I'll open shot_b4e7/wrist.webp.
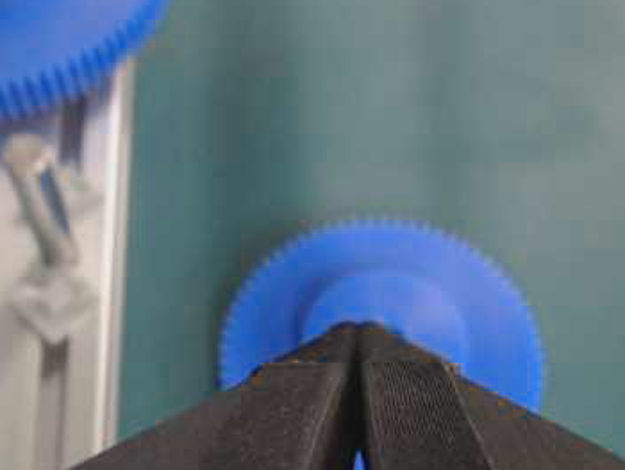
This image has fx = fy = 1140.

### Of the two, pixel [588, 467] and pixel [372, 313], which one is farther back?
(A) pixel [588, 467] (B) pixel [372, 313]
(B) pixel [372, 313]

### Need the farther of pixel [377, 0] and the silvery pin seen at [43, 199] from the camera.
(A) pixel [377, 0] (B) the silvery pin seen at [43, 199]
(A) pixel [377, 0]

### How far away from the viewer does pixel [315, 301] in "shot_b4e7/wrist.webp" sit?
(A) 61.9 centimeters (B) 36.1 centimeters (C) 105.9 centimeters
(B) 36.1 centimeters

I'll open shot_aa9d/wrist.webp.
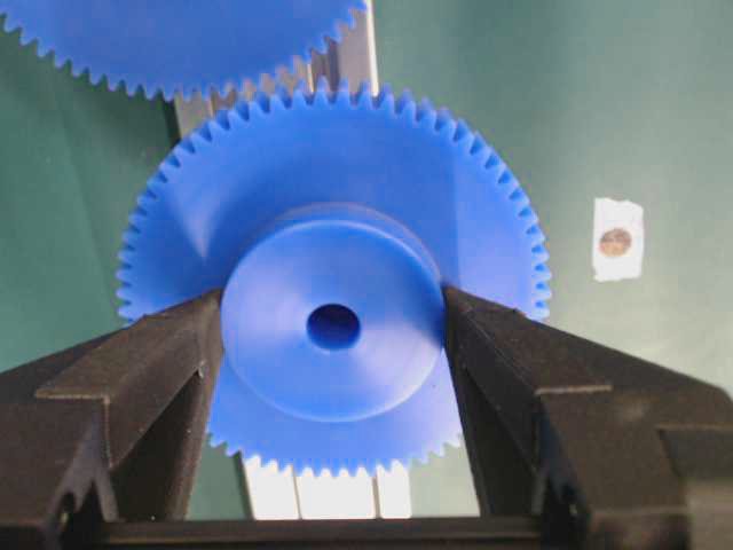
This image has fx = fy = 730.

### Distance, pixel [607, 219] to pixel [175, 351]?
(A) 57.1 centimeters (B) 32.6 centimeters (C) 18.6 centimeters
(C) 18.6 centimeters

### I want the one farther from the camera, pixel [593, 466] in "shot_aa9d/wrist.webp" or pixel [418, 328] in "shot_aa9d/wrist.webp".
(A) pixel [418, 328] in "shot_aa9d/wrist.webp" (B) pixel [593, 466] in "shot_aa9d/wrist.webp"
(A) pixel [418, 328] in "shot_aa9d/wrist.webp"

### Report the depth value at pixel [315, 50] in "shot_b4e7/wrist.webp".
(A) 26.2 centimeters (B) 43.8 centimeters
(B) 43.8 centimeters

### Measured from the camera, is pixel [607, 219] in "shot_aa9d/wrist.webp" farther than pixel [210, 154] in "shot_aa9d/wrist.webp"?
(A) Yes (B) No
(A) Yes

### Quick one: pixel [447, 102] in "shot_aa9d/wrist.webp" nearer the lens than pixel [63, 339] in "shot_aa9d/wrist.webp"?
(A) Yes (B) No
(A) Yes

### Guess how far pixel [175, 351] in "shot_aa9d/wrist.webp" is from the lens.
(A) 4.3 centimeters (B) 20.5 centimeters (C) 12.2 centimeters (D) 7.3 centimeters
(C) 12.2 centimeters

